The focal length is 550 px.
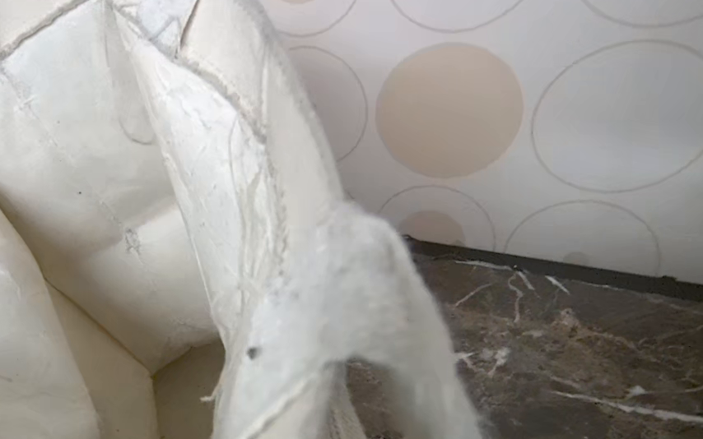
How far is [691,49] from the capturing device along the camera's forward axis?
16.81 inches

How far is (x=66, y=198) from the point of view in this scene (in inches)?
11.37

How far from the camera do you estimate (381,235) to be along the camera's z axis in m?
0.11

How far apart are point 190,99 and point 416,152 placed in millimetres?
322

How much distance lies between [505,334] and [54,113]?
34.2 centimetres

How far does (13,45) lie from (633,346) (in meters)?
0.42

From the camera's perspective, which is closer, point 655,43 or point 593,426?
point 593,426

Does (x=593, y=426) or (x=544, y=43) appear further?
(x=544, y=43)

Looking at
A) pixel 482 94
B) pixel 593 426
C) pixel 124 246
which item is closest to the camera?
pixel 124 246

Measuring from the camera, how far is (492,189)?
514mm

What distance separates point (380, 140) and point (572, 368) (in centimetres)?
22.0

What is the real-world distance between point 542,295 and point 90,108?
35.3cm

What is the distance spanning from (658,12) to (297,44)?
22.8 centimetres

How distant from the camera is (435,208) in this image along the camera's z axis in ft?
1.76

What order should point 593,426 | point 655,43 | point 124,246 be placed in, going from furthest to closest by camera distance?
point 655,43
point 593,426
point 124,246

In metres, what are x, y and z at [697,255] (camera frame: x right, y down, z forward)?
(0.240, 0.032, 0.498)

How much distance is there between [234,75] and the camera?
18.6cm

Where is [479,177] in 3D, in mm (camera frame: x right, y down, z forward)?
(95, -27, 511)

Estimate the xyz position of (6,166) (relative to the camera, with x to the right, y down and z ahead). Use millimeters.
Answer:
(-179, -29, 262)

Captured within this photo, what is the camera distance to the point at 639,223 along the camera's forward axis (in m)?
0.50

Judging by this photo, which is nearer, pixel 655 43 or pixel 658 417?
pixel 658 417

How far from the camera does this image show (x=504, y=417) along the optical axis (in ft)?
1.29

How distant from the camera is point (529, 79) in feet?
1.51
